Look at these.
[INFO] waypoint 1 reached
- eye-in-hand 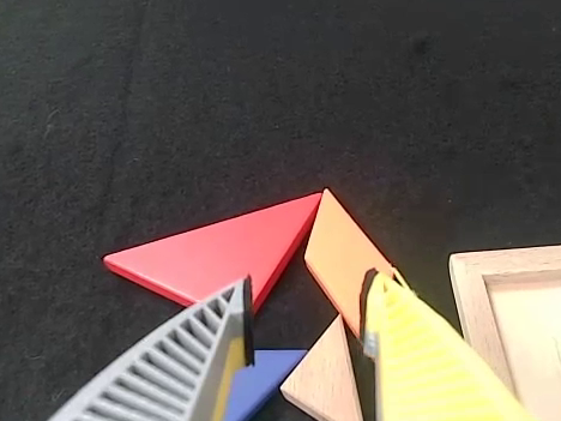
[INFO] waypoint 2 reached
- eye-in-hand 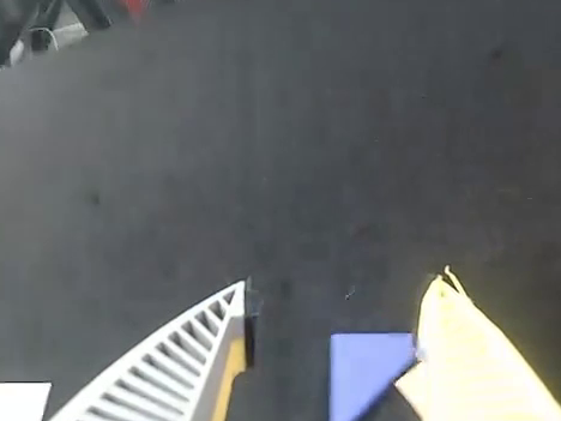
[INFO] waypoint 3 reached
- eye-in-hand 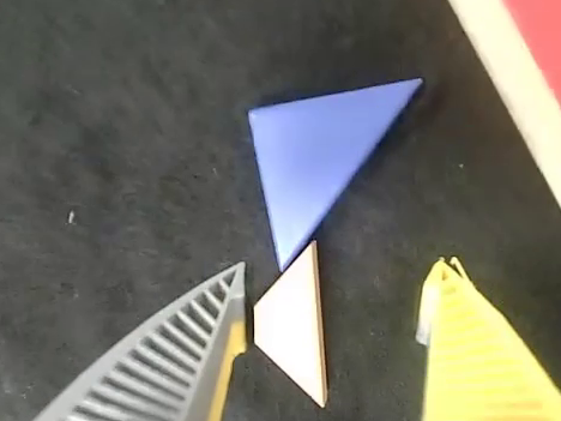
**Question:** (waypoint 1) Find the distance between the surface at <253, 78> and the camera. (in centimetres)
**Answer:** 28.7 cm.

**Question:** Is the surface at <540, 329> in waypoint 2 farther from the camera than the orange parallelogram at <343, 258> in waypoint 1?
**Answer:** Yes.

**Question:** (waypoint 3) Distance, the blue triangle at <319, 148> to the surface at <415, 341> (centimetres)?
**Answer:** 6.3 cm.

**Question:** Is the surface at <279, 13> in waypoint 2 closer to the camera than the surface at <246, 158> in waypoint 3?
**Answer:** No.

